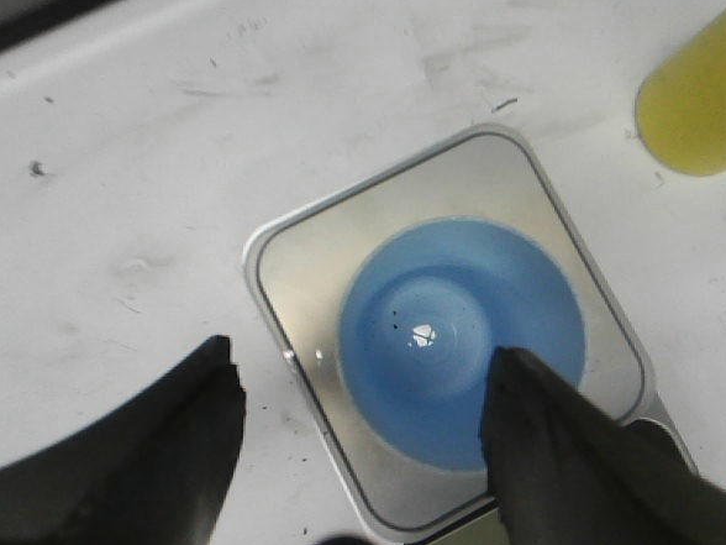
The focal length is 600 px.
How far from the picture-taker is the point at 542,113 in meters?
0.311

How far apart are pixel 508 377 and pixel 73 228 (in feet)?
0.842

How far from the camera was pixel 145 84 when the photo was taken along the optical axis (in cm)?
30.6

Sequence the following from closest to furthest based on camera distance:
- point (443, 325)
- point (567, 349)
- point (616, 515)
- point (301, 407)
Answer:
point (616, 515) < point (567, 349) < point (443, 325) < point (301, 407)

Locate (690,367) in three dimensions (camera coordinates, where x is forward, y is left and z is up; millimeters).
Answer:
(300, -161, -47)

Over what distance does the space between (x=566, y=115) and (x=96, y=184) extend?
24.0cm

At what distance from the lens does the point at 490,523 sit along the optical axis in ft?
0.886

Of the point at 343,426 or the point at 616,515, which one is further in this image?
the point at 343,426

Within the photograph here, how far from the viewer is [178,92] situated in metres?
0.306

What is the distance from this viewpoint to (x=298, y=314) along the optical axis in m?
0.260

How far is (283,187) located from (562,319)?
16.3 cm

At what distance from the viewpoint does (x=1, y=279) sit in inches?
11.58

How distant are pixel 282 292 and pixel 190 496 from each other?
170mm

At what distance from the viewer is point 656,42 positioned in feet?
1.046

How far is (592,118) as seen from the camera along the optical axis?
31.3cm

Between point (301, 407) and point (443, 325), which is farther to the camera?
point (301, 407)

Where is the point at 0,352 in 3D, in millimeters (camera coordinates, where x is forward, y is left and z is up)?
(291, 169, -37)

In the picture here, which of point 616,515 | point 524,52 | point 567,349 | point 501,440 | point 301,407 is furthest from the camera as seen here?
point 524,52

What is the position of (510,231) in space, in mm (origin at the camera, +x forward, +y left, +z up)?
(182, -45, 12)

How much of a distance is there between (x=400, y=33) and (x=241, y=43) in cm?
8.3

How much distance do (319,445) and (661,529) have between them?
0.239m

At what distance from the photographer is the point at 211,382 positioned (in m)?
0.100

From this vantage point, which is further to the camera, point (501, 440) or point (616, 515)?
point (501, 440)
